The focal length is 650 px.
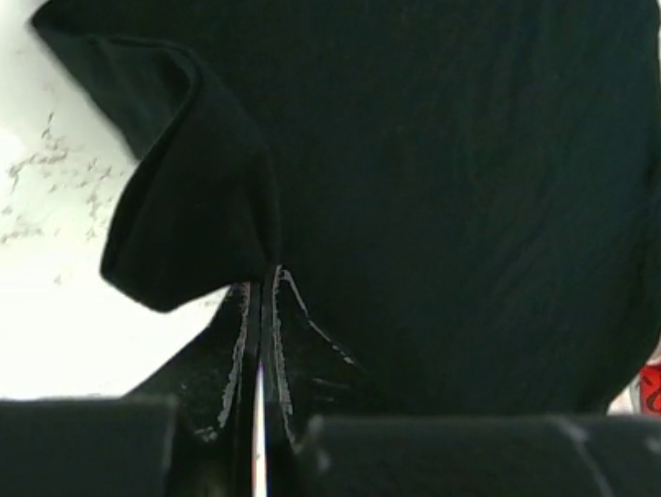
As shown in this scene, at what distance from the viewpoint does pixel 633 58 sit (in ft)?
1.550

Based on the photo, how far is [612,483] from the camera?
3.3 cm

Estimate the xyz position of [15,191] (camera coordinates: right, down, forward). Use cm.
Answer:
(-12.2, -2.2, 23.7)

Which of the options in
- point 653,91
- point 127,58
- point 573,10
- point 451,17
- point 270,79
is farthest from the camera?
point 653,91

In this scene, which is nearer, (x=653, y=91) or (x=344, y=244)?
(x=344, y=244)

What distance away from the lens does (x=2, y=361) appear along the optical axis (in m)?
0.268

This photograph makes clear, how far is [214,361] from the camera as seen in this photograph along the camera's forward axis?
0.090 meters

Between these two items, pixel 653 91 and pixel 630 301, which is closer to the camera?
pixel 653 91

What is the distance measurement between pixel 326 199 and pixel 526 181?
0.594 ft

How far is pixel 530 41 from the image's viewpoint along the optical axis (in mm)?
388

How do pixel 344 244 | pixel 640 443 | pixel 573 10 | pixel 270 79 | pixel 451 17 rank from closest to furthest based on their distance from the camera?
pixel 640 443 → pixel 270 79 → pixel 451 17 → pixel 344 244 → pixel 573 10

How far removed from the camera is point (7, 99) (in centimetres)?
21.9

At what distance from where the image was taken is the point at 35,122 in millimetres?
229

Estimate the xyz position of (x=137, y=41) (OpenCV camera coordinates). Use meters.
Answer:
(-0.068, -0.073, 0.217)

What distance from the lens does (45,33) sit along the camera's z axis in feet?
0.702

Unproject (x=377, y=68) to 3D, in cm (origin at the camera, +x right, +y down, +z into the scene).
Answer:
(2.3, -9.1, 32.2)

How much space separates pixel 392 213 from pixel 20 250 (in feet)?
0.684

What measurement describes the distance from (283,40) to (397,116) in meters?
0.090

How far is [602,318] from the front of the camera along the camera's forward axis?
2.102 feet

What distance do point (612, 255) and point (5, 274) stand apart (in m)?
0.513

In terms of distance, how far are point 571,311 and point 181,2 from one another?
1.544ft

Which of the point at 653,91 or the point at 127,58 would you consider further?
the point at 653,91

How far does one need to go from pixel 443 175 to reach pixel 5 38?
0.854 feet
